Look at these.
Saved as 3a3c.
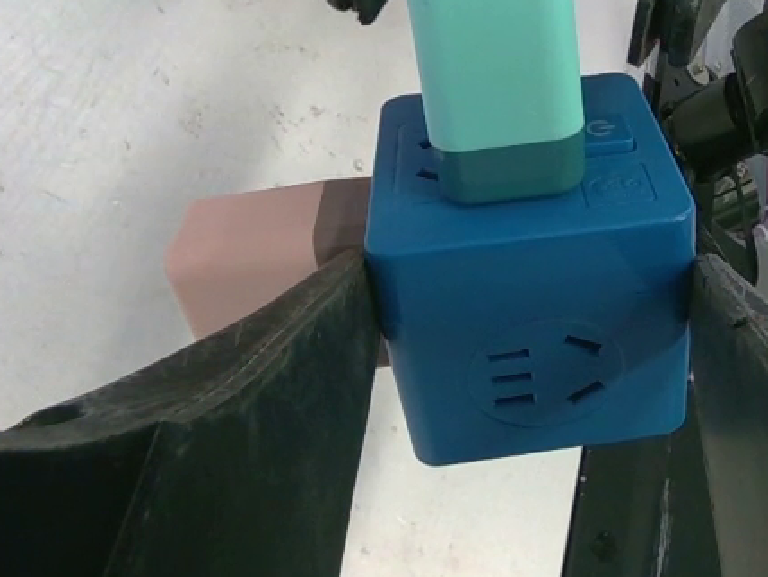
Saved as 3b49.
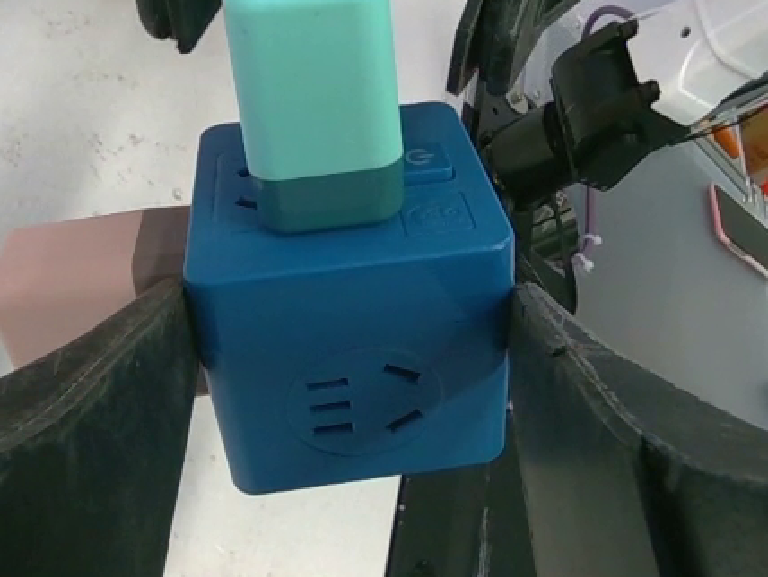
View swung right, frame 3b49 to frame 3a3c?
no
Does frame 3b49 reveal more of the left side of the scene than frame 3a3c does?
no
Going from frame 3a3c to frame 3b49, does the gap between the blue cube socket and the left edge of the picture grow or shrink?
shrink
